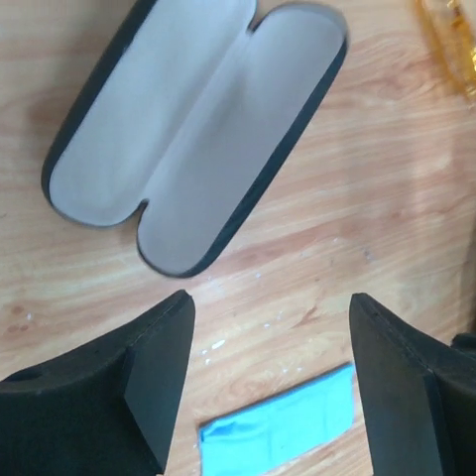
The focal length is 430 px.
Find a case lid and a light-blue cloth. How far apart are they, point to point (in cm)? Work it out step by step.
Case lid: at (204, 89), depth: about 24.0 cm
Light-blue cloth: at (263, 435), depth: about 33.5 cm
Gap across the image: about 23.9 cm
Depth gap = 33.5 - 24.0 = 9.5 cm
Straight-line distance = sqrt(gap across the image^2 + depth gap^2) = sqrt(23.9^2 + 9.5^2) = 25.7 cm
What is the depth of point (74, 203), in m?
0.22
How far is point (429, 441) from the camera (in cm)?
7.1
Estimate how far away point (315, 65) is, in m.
0.24
